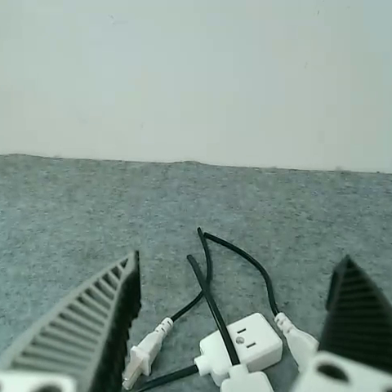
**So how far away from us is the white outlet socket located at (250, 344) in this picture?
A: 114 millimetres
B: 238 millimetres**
B: 238 millimetres

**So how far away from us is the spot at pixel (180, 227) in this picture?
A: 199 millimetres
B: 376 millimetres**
B: 376 millimetres

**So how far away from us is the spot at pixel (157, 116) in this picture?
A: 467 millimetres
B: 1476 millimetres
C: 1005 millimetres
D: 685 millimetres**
A: 467 millimetres

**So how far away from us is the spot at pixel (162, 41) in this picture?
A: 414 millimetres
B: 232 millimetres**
A: 414 millimetres

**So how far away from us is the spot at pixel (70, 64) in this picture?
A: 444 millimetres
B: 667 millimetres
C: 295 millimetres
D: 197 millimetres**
A: 444 millimetres

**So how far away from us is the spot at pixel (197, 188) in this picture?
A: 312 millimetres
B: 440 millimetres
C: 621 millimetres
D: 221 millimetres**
B: 440 millimetres

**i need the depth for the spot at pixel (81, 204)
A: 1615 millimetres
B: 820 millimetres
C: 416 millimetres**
C: 416 millimetres

